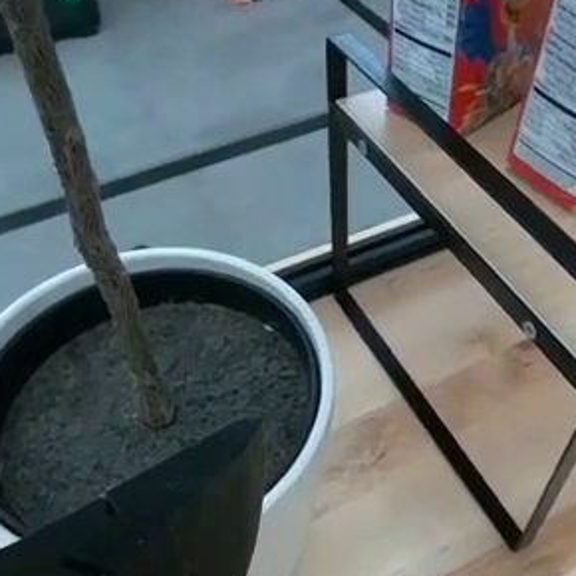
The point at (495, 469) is 0 millimeters above the work surface.
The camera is 328 millimeters above the work surface.
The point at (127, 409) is 119 millimeters above the work surface.
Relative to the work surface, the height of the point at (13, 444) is 121 millimeters.
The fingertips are 231 millimeters off the work surface.
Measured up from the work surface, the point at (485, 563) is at 0 millimeters.
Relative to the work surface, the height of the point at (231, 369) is 120 millimeters.
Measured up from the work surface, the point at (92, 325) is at 120 millimeters.
